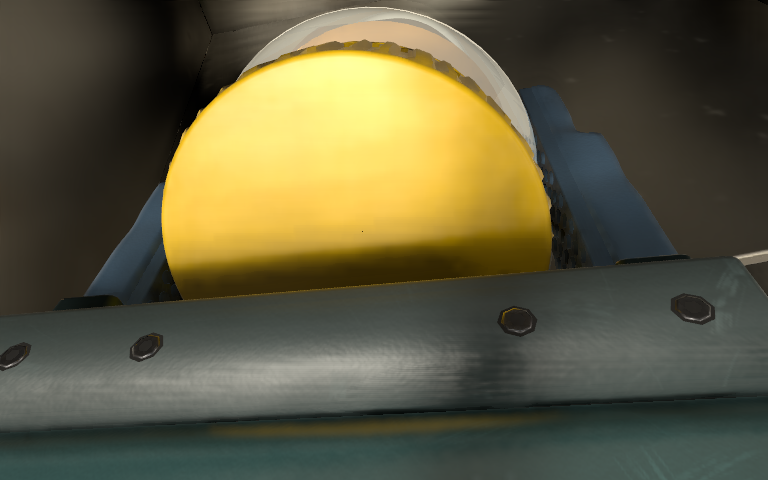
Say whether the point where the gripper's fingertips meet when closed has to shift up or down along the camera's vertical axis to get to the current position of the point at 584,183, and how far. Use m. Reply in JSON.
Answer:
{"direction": "down", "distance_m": 0.021}

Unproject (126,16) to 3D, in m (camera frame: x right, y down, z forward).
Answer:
(-0.168, -0.146, 0.311)

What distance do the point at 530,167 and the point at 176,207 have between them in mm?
61

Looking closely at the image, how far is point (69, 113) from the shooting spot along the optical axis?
0.762 feet

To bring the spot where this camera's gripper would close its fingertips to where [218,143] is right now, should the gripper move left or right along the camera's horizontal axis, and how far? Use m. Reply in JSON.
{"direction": "left", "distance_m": 0.026}

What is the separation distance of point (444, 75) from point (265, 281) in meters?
0.049

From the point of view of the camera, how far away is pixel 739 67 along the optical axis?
30.1cm

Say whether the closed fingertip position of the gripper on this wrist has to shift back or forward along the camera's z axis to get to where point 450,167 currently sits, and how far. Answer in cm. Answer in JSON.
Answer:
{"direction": "back", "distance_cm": 7.1}

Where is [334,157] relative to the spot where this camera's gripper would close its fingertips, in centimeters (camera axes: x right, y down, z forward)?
(-0.7, 1.9, -7.0)

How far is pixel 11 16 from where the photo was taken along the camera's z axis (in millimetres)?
206

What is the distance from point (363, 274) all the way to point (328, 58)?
0.038 m

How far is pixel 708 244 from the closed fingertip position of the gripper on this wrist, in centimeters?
15.9

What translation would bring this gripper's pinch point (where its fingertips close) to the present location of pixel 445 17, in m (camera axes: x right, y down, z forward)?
(0.057, -0.168, 0.279)

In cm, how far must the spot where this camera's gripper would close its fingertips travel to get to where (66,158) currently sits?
16.5

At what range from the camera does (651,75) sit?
1.017ft

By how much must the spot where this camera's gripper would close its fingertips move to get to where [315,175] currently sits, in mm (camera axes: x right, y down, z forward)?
(-10, 22, -69)

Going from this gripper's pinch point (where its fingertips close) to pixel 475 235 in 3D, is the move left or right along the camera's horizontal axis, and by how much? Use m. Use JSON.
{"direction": "right", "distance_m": 0.018}

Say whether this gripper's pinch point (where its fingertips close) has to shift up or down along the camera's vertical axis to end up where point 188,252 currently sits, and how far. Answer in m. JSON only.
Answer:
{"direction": "down", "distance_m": 0.035}

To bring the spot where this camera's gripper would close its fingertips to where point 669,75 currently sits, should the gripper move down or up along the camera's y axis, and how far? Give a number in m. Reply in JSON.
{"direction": "up", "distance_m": 0.073}

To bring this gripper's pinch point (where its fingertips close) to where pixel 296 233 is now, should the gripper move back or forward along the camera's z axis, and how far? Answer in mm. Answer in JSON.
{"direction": "back", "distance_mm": 64}
